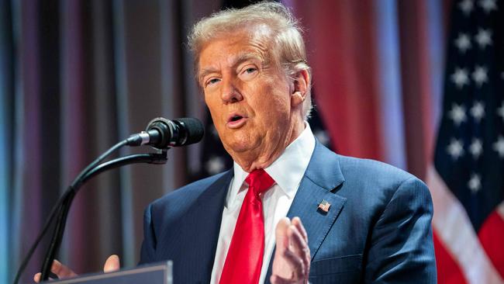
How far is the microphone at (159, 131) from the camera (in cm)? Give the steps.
Edge pixels: (128, 137), (203, 137)
Physical size across the view ≈ 20.3 cm
Apparent size = 203 - 128 = 75 px
Focal length ≈ 1480 px
Depth = focal length × physical size / apparent size = 1480 × 20.3 / 75 = 400.6 cm
